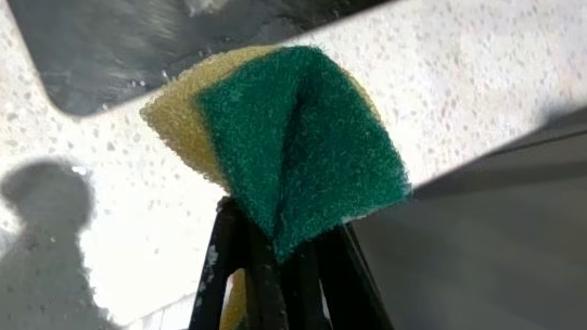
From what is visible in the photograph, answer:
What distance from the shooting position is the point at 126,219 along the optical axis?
0.314 metres

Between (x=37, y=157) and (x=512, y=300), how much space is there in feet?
2.417

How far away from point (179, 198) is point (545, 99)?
0.232m

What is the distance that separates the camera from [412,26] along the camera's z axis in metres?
0.402

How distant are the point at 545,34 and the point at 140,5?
0.298m

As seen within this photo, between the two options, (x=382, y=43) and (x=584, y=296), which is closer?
(x=382, y=43)

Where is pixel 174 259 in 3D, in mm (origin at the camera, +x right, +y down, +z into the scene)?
(-55, 44, 319)

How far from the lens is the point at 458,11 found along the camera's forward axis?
0.416m

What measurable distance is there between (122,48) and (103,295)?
294mm

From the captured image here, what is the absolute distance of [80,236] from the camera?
0.306 m

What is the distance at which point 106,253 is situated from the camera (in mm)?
309

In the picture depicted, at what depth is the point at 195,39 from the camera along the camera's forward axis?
22.74 inches

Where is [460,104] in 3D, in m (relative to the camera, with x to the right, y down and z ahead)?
(0.090, -0.032, 0.408)

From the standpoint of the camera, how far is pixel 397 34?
0.397m

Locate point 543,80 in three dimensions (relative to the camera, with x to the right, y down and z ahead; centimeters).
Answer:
(14.3, -4.7, 43.7)

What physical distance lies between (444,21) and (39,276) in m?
0.256

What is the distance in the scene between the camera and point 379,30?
391 millimetres

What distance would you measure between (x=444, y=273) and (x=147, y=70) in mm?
603

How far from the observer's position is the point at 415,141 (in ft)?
1.282
